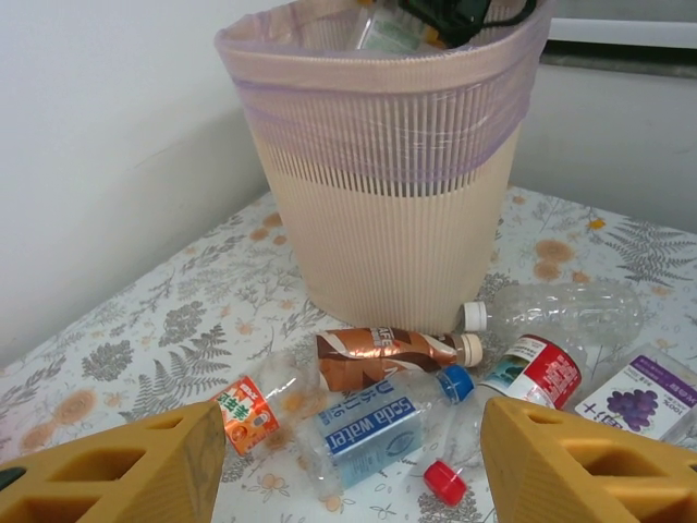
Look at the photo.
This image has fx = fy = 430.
The range from the camera to the surface at (520, 474) is 7.4cm.
Relative to the camera, the surface at (106, 462) sits at a depth of 7.2cm.
The straight-line distance between the surface at (520, 474) and the surface at (569, 23) is 69.7cm.
Along the camera's viewing axis, the surface at (423, 457) is 37.5cm out.
Comparing the surface at (490, 337) and the surface at (569, 23), the more distant object is the surface at (569, 23).
